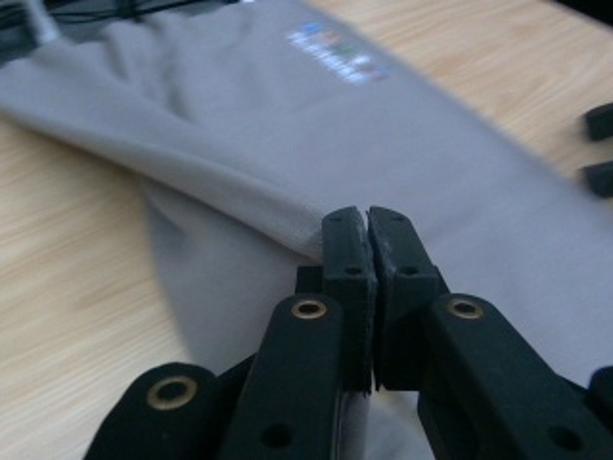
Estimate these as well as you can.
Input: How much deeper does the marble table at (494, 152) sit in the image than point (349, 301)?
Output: Not in view
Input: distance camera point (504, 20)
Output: Roughly 42.4 cm
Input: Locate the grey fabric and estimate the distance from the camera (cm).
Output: (301, 125), 31.1 cm
